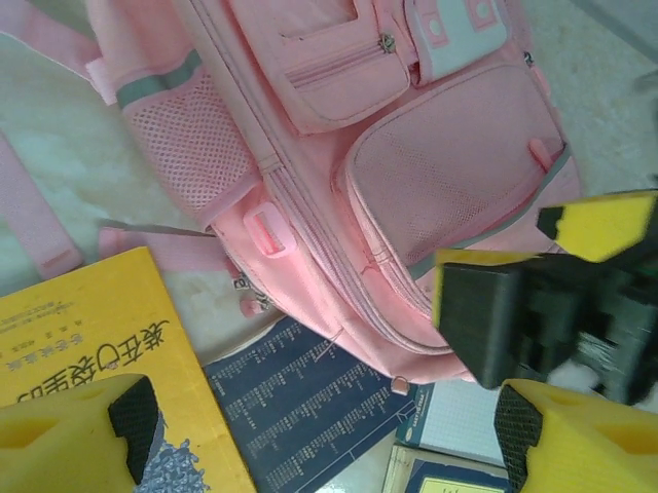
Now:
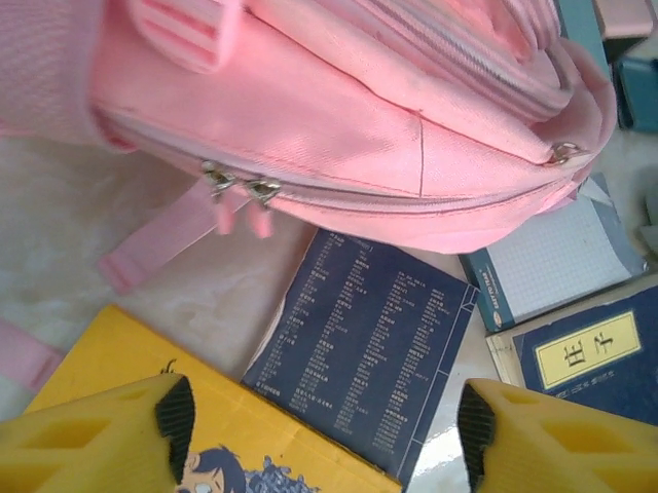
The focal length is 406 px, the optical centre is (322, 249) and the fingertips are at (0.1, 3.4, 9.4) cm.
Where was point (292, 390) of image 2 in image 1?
[234, 398]
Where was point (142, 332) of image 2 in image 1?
[157, 283]
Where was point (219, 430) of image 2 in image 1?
[166, 397]
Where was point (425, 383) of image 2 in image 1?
[333, 454]
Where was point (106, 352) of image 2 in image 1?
[120, 282]
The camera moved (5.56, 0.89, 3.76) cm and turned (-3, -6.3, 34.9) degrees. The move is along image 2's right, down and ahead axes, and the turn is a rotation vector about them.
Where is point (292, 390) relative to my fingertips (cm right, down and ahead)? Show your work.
Match in image 1: (234, 398)
Lens distortion: small
With the camera's turn undone = (234, 398) rotated by (3, 6.3, -34.9) degrees = (370, 385)
Parallax in x = 370 - 292 = 78 px
Pixels from centre = 370 - 322 = 48 px
Depth = (focal length * move right - pixels from centre * move ahead) / parallax = (406 * 5.56 - 48 * 3.76) / 78 = (2257.36 - 180.48) / 78 = 2076.88 / 78 = 26.6 cm
Right of the camera = (x - centre x) * depth / focal length = (292 - 322) * 26.6 / 406 = -2.0 cm
Down from the camera = (y - centre y) * depth / focal length = (390 - 249) * 26.6 / 406 = 9.2 cm
From the fingertips = (right, down, depth) - fingertips = (-2.0, 9.2, 26.6) - (0.1, 3.4, 9.4) = (-2.1, 5.8, 17.2) cm
Would the fingertips close on that exact spot? no
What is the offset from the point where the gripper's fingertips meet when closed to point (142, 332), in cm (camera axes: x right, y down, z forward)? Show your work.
Match in image 1: (157, 283)
Lens distortion: small
With the camera's turn undone = (157, 283) rotated by (3, 6.3, -34.9) degrees = (246, 334)
Parallax in x = 246 - 142 = 104 px
Pixels from centre = 246 - 322 = -76 px
Depth = (focal length * move right - pixels from centre * move ahead) / parallax = (406 * 5.56 - (-76) * 3.76) / 104 = (2257.36 - (-285.76)) / 104 = 2543.12 / 104 = 24.5 cm
Right of the camera = (x - centre x) * depth / focal length = (142 - 322) * 24.5 / 406 = -10.9 cm
Down from the camera = (y - centre y) * depth / focal length = (332 - 249) * 24.5 / 406 = 5.0 cm
From the fingertips = (right, down, depth) - fingertips = (-10.9, 5.0, 24.5) - (0.1, 3.4, 9.4) = (-11.0, 1.6, 15.1) cm
Would the fingertips close on that exact spot? no
